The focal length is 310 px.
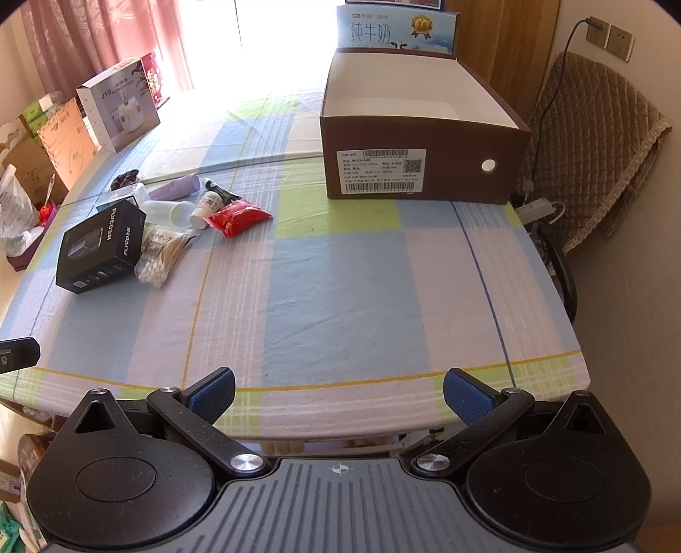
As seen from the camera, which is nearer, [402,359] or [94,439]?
[94,439]

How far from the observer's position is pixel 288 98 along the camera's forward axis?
1.952 feet

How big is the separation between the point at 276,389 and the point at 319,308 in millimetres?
86

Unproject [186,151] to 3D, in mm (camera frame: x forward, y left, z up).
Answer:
(505, 272, 271)

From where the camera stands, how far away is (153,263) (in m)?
0.32

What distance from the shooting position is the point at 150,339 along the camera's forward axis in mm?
293

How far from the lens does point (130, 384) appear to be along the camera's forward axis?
0.27 metres

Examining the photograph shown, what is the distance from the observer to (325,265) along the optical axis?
0.33 metres

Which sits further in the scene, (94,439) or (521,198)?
(521,198)

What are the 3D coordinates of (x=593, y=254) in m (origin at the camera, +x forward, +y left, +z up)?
(0.659, -0.706, 0.118)

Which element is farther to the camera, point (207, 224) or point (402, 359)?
point (207, 224)

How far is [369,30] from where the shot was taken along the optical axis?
1.726 ft

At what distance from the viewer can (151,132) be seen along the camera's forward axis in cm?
58.1

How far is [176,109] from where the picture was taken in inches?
25.10

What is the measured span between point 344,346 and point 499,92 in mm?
940

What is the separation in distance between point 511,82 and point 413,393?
97.3cm

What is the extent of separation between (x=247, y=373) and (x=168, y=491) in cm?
23.1
